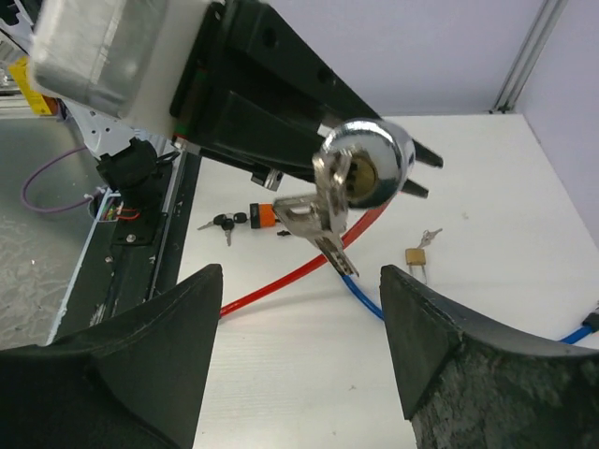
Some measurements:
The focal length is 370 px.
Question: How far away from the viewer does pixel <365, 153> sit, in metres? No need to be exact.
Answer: 0.10 metres

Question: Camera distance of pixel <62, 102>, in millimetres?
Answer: 822 millimetres

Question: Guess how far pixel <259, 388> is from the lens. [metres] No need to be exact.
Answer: 0.49 metres

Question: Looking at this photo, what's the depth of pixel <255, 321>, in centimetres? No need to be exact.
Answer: 54 centimetres

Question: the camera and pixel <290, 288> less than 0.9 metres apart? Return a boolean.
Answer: True

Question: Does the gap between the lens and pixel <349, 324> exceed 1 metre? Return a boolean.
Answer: False

